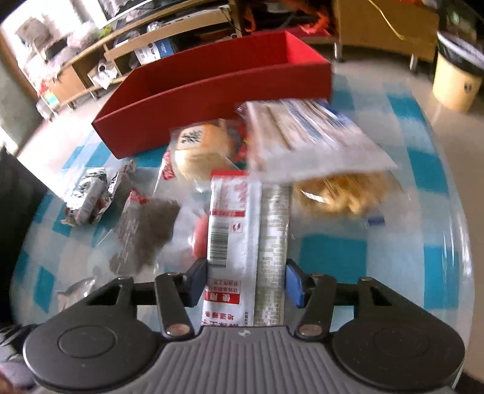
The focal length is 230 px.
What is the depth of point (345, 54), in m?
0.820
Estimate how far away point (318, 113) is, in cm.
17.5
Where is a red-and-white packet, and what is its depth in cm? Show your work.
Position in the image: (229, 296)
Opposite edges: (208, 246), (257, 249)
Size in pixels = sqrt((257 - 208)^2 + (249 - 246)^2) = 49 px
True size ≈ 2.8 cm
Depth = focal length * true size / size in pixels = 230 * 2.8 / 49 = 13.1 cm
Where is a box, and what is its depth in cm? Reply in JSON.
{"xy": [200, 84], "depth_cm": 20.4}
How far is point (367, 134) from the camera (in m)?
0.216
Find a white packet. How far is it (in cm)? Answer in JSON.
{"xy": [301, 140], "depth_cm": 13.7}
